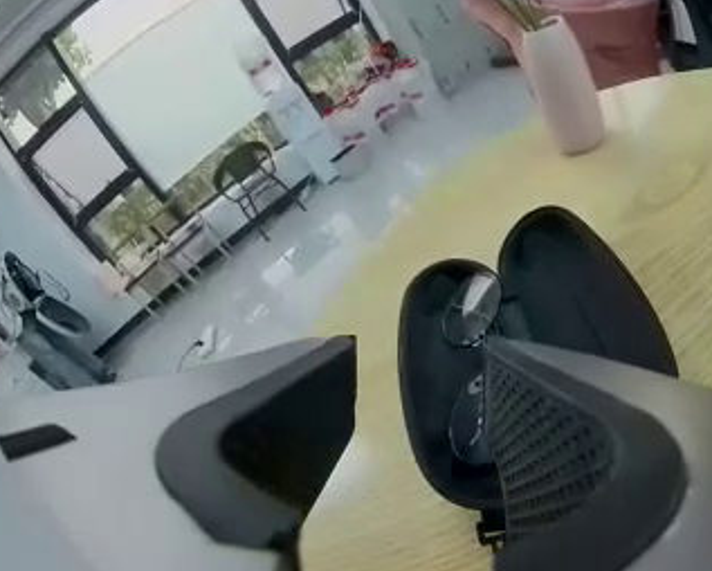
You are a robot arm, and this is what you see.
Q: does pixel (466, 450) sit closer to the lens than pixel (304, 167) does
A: Yes
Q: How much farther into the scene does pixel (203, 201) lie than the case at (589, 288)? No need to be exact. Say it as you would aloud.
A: Two hundred ninety-seven centimetres
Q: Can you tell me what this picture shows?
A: A gripper reaches toward an open black case with glasses inside on a wooden table, with a vase nearby and a bright room with large windows behind.
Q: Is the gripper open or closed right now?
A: It's open
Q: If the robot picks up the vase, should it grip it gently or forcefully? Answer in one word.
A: Gently
